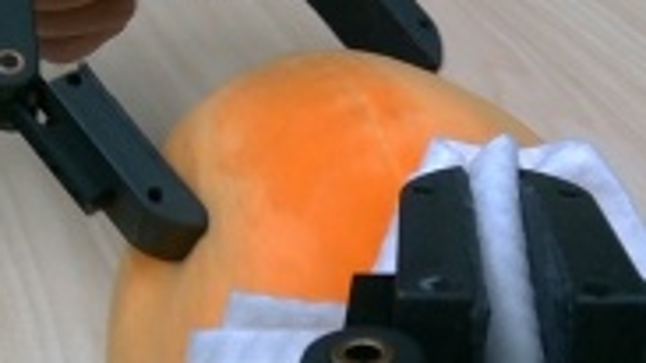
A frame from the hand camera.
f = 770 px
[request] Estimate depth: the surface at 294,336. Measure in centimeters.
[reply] about 10.7 cm
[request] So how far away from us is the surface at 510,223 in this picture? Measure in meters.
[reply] about 0.101 m
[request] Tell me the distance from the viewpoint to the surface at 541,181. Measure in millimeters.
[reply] about 98 mm
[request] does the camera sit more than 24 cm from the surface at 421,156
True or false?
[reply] false
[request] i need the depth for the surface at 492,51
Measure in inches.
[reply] about 12.7 in
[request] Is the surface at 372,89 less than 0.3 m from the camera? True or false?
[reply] true
